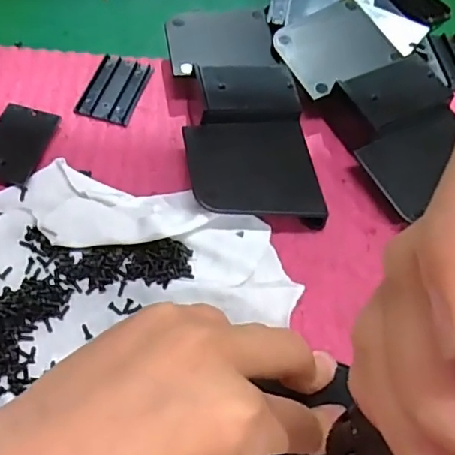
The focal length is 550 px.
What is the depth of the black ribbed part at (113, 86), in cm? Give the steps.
Edge pixels: (130, 58), (99, 120)
Physical size ≈ 4.5 cm
Size in the image = √((130 - 99)² + (120 - 58)²) = 69 px
Depth = focal length × physical size / size in the image = 550 × 4.5 / 69 = 35.9 cm
